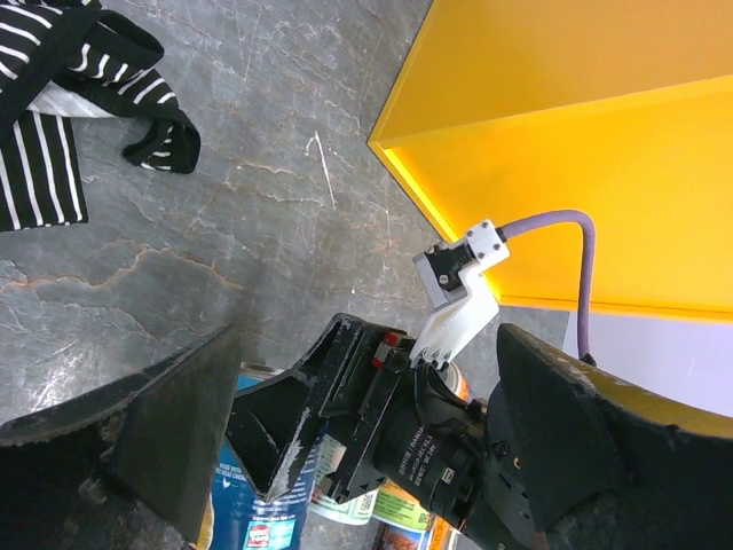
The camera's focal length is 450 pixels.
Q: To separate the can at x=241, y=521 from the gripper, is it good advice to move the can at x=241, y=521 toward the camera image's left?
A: yes
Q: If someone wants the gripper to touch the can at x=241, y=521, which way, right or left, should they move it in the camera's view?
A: left
